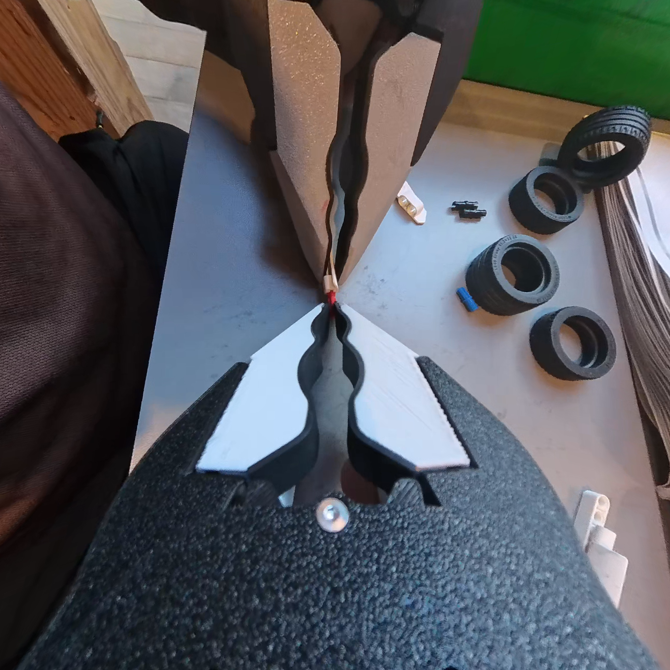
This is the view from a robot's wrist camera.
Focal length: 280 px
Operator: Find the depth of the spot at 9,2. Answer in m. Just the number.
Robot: 0.432
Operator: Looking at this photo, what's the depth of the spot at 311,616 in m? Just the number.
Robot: 0.040
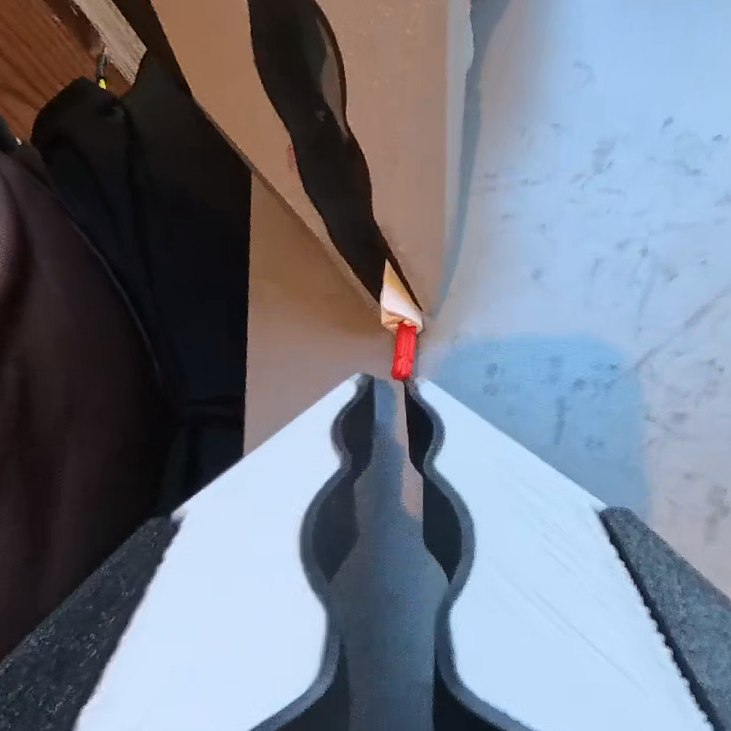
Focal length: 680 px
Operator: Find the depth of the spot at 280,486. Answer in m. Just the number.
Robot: 0.101
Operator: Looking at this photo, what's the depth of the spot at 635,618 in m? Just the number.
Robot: 0.075
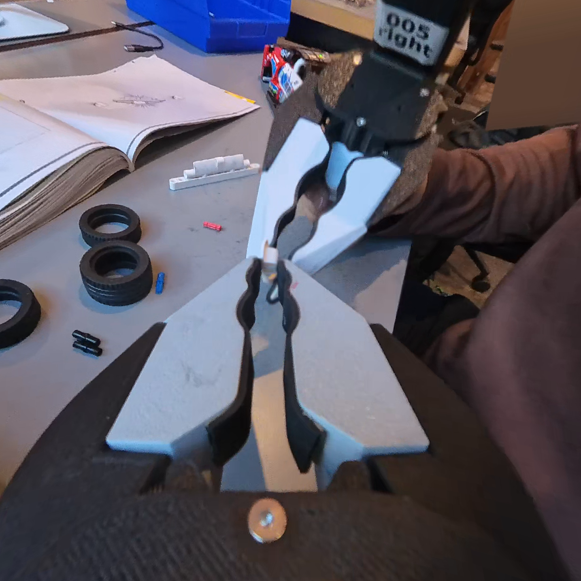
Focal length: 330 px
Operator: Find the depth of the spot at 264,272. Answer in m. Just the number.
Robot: 0.149
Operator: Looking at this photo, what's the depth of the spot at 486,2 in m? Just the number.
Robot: 2.214
